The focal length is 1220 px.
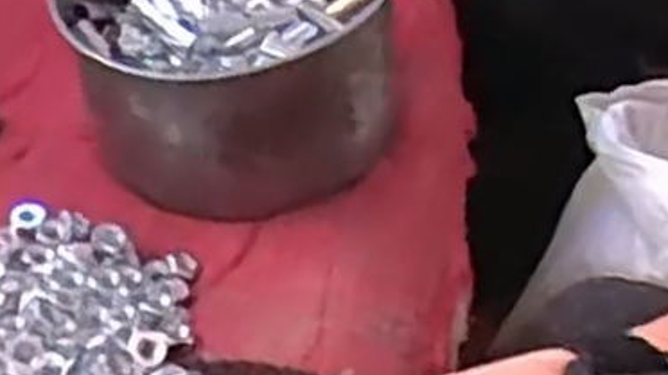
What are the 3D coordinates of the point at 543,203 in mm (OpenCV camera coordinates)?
(156, 12, 907)

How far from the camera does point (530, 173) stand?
898mm

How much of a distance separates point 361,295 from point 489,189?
1.490ft

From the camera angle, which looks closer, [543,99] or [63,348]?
[63,348]

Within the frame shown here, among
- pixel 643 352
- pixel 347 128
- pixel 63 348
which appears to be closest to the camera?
pixel 643 352

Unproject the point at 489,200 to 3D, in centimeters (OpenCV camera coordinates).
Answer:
(11.6, 0.9, 90.9)

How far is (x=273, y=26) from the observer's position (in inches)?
20.46

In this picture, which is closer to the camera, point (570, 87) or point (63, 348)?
point (63, 348)

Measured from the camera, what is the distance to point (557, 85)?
869mm

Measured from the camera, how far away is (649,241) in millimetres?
555

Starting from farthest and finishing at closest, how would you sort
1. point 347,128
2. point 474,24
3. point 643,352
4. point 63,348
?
point 474,24
point 347,128
point 63,348
point 643,352

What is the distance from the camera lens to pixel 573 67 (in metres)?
0.858

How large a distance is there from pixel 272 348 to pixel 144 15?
0.163 m

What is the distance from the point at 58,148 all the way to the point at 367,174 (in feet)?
0.451

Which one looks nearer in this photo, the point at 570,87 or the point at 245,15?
the point at 245,15

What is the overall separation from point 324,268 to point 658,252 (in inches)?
6.66

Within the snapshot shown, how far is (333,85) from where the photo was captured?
18.97 inches

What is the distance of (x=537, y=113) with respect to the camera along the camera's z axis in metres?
0.879

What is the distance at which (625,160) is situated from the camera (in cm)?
56.0

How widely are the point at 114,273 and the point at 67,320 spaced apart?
0.108ft

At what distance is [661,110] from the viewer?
66.6 centimetres

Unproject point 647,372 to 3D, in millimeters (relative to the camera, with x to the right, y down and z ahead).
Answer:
(82, 49, 321)

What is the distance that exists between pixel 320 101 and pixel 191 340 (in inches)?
4.22
